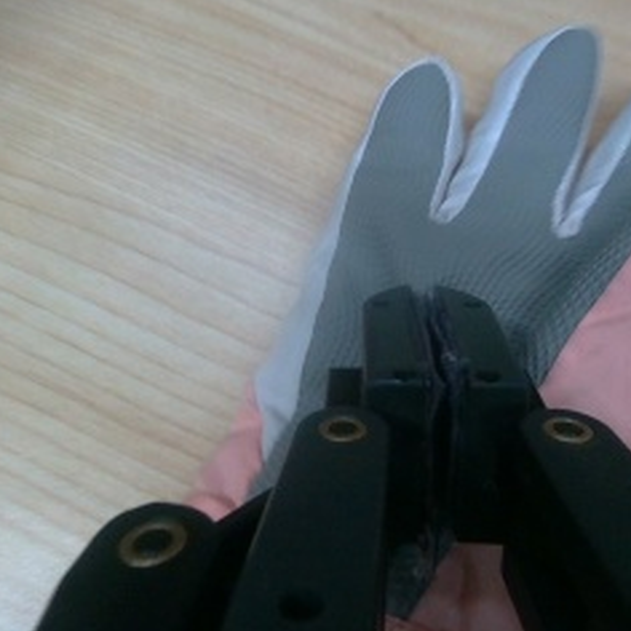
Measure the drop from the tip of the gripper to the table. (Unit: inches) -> I'd estimate 1.1 in.
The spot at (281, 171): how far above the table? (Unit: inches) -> It's 0.0 in up.
